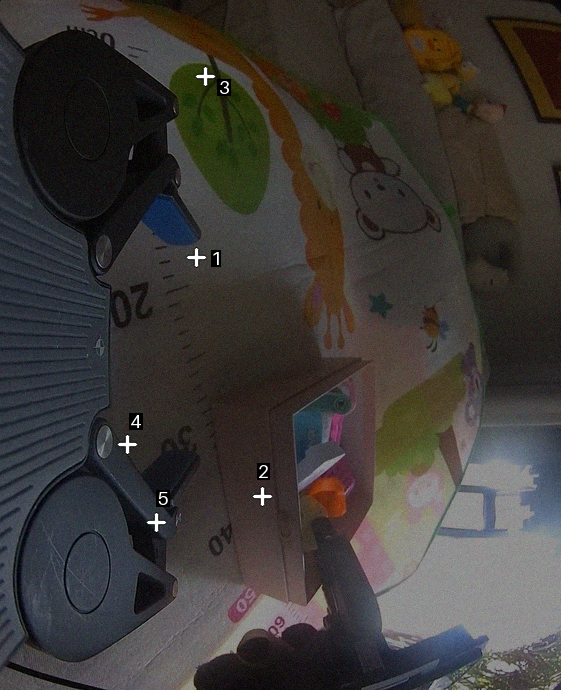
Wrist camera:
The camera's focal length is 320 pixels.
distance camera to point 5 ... 80 mm.
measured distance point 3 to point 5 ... 330 mm.
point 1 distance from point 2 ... 180 mm.
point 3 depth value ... 214 mm.
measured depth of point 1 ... 223 mm.
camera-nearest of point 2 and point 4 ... Point 4.
